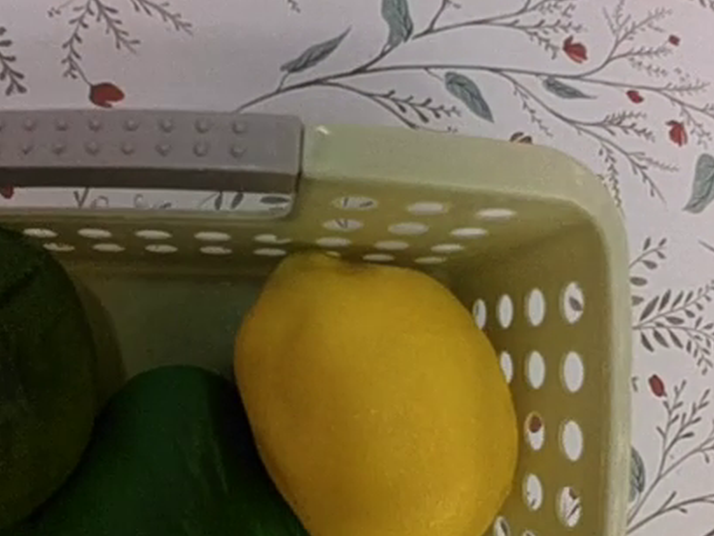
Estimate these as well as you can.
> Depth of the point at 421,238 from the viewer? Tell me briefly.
Roughly 13.5 cm.
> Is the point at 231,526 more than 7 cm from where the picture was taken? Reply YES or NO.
YES
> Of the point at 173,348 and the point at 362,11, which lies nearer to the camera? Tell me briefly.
Going with the point at 173,348.
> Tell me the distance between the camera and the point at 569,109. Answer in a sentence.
I'd estimate 21.0 cm.
